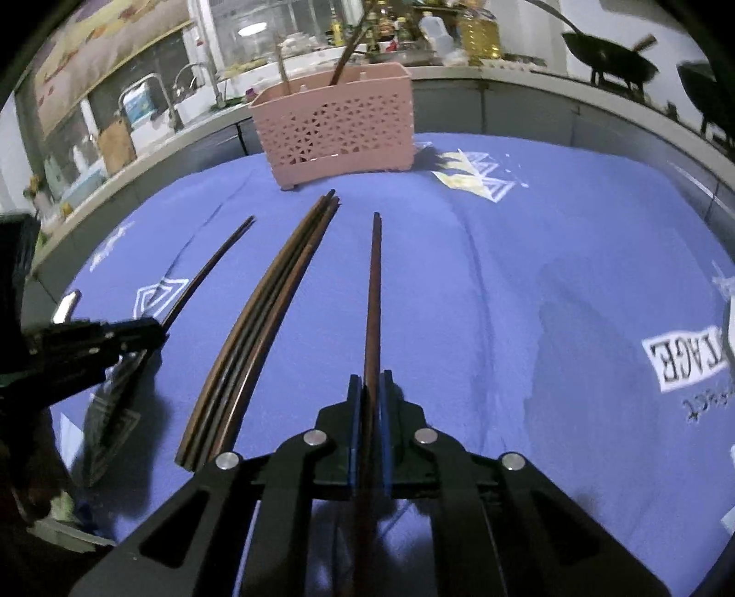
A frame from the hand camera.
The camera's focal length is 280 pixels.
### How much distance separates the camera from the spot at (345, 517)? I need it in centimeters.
about 9.4 centimeters

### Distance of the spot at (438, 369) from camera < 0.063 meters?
no

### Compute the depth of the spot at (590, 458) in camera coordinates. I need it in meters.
about 0.083 meters

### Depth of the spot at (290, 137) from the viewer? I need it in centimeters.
about 23.4 centimeters

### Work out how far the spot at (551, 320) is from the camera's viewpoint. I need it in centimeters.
about 13.0 centimeters

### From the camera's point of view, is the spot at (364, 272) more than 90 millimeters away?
yes

